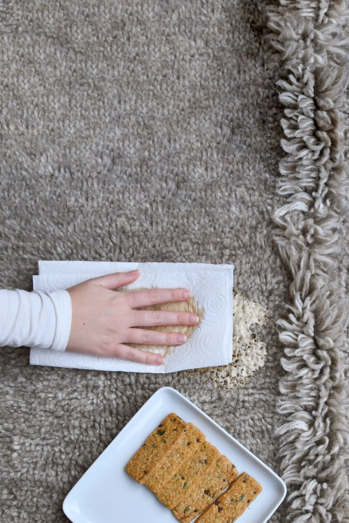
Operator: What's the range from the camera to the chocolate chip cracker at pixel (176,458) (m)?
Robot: about 0.838 m
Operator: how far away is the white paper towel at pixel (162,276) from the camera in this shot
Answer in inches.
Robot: about 34.7 in
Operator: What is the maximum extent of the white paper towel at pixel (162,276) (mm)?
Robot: about 271 mm
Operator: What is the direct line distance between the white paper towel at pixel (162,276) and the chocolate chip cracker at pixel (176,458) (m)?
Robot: about 0.241 m
